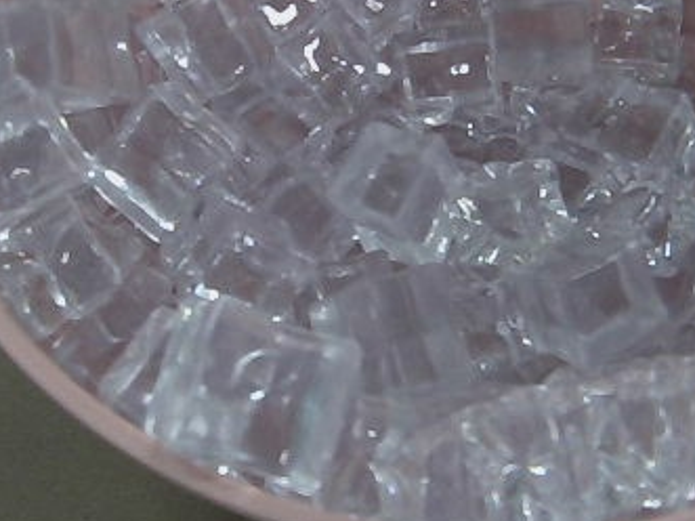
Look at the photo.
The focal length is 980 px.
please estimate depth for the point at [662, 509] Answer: Its depth is about 0.154 meters.
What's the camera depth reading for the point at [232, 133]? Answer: Depth: 0.214 meters.
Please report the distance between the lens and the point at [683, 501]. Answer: Its depth is about 0.156 meters.
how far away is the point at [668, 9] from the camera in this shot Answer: 0.238 meters, roughly.
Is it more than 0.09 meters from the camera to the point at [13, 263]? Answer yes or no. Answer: yes
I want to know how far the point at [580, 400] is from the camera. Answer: Roughly 0.175 meters from the viewpoint.
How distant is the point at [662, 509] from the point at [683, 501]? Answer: ~0.004 meters
